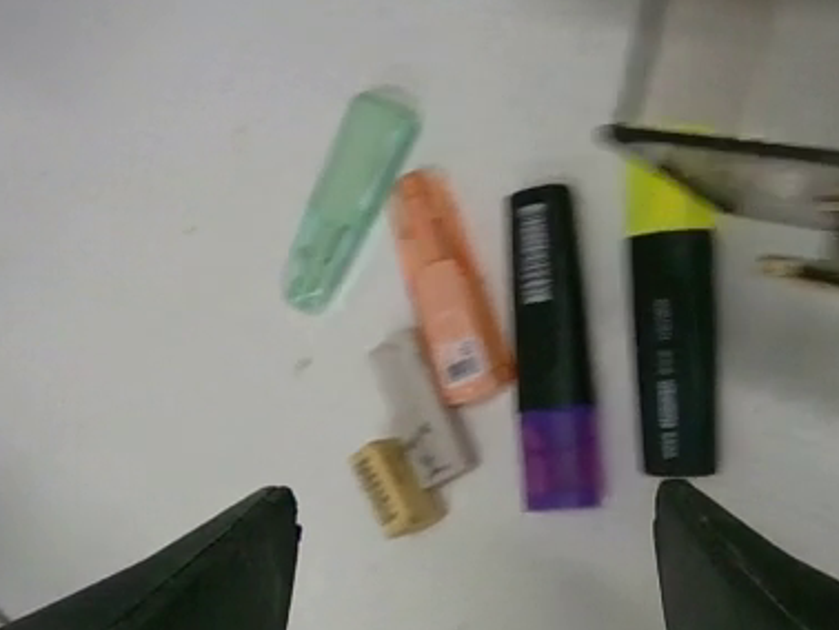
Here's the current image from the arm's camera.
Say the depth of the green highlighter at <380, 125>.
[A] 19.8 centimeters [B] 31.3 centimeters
[B] 31.3 centimeters
